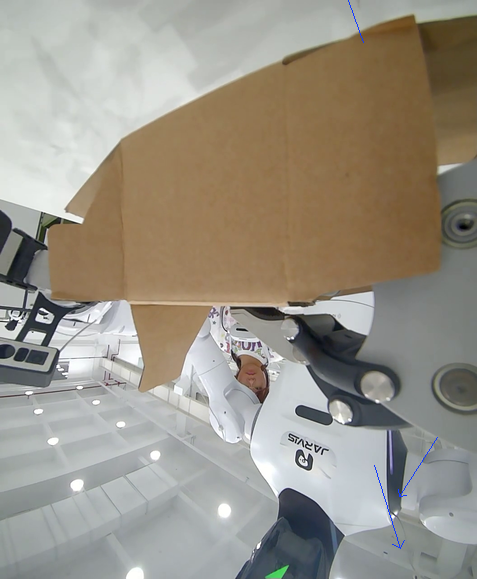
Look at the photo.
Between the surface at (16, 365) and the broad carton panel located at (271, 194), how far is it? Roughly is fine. 27cm
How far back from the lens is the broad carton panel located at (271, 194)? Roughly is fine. 7cm
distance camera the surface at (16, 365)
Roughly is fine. 20cm
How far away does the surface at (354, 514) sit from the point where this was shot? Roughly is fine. 32cm
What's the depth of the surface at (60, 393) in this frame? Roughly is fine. 569cm
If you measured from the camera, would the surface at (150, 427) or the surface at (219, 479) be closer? The surface at (219, 479)
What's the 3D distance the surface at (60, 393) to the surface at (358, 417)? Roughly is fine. 769cm
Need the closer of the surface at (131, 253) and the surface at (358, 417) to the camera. The surface at (358, 417)
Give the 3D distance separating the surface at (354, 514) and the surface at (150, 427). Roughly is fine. 610cm
